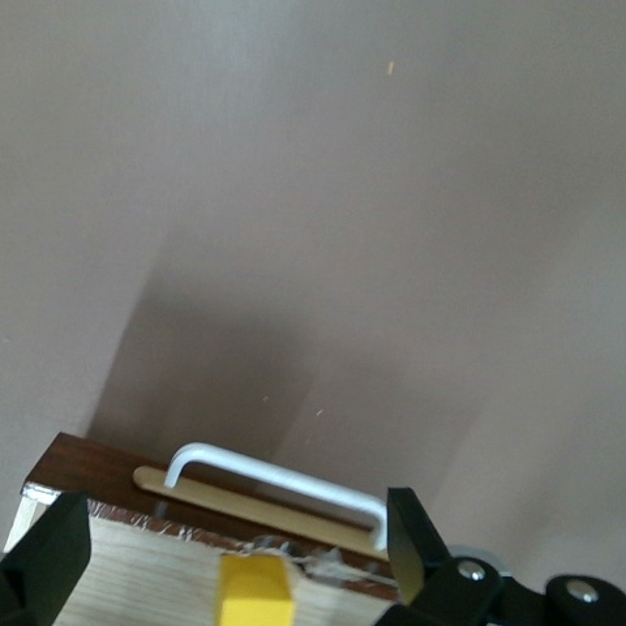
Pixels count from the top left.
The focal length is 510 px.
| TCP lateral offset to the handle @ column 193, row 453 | Left 0.040 m. |
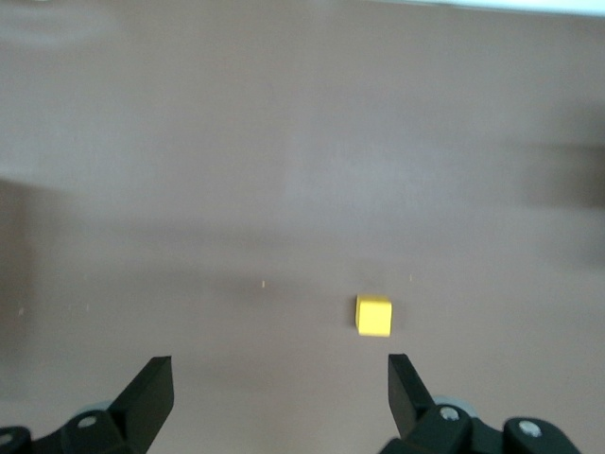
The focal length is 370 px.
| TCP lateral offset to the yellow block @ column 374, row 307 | Right 0.124 m. |
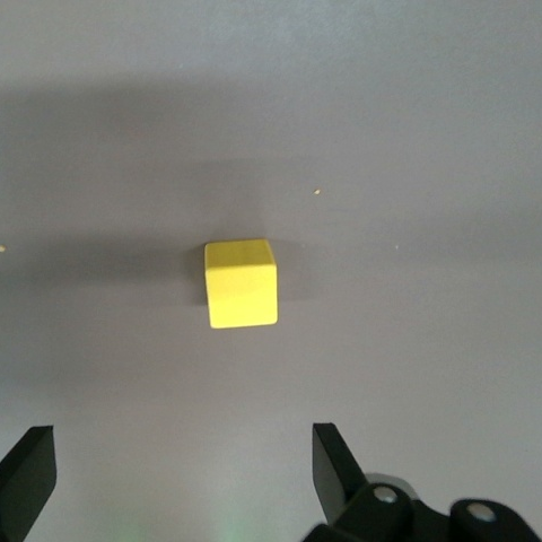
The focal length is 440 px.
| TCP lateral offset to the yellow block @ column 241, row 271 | Right 0.032 m. |
